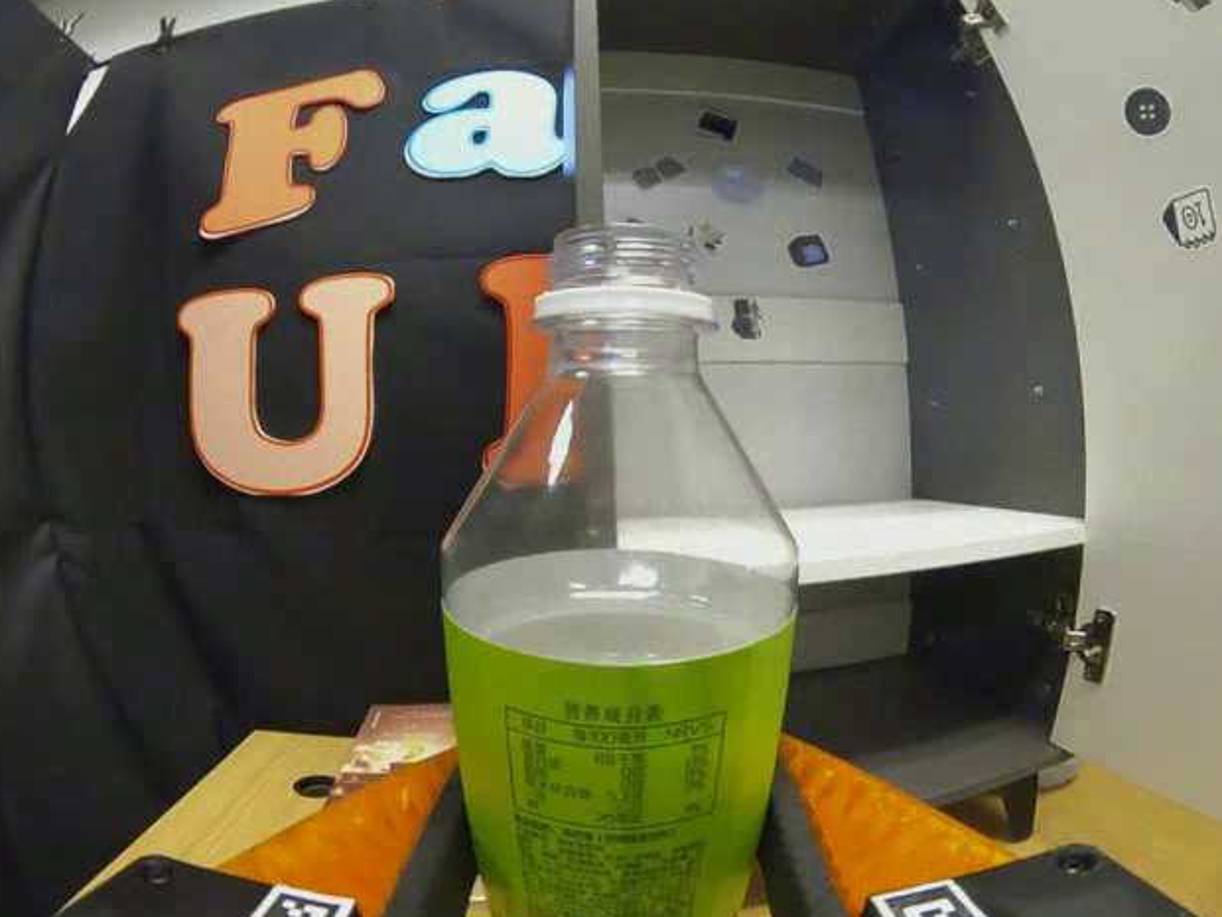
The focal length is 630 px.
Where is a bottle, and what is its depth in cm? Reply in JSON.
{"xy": [621, 557], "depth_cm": 9.1}
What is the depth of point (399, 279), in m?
0.752
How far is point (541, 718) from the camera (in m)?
0.087
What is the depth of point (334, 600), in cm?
77.8
